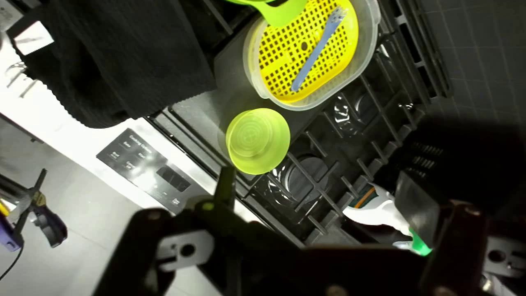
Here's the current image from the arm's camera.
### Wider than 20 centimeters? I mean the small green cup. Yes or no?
no

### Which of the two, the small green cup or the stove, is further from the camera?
The stove, it's more distant.

